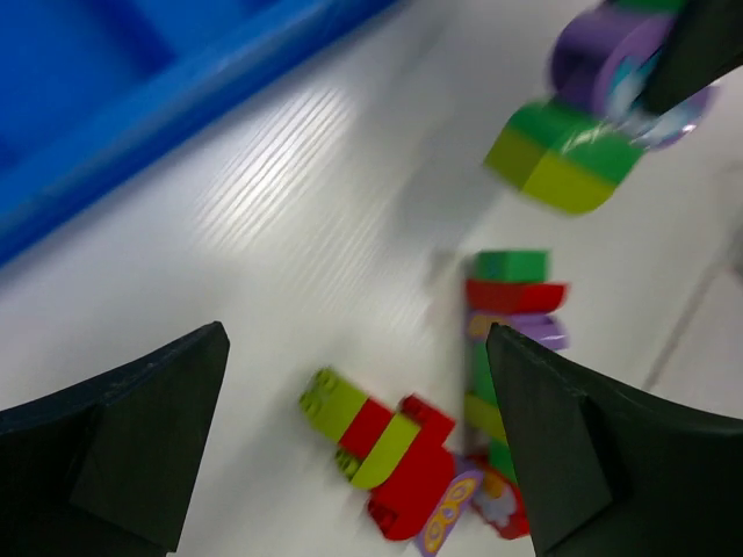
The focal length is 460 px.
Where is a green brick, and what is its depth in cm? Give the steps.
Location: (514, 266)
Edges: (474, 266), (547, 266)
Size in the image = 547 - 474 = 73 px
Physical size ≈ 4.4 cm
Distance from the camera = focal length × physical size / size in the image = 460 × 4.4 / 73 = 27.7 cm
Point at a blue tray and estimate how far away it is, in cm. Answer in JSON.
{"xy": [109, 81], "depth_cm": 22.6}
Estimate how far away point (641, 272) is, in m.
0.360
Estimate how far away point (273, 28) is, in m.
0.177
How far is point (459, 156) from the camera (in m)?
0.300
